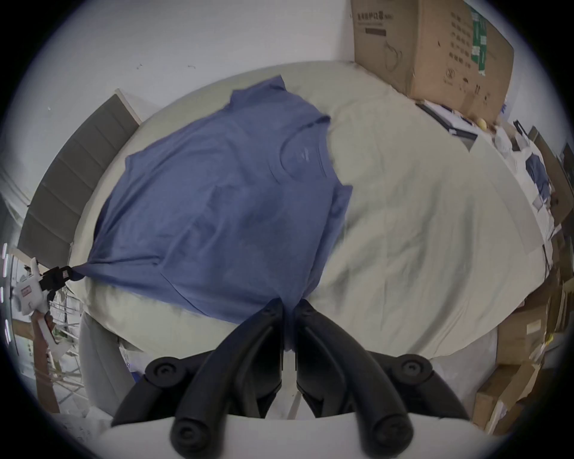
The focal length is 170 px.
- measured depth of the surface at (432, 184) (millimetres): 193
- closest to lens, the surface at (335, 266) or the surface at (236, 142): surface at (335, 266)
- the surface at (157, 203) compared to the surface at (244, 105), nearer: surface at (157, 203)
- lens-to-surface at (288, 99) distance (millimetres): 328
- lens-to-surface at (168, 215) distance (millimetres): 244
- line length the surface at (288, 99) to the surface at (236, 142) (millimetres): 179
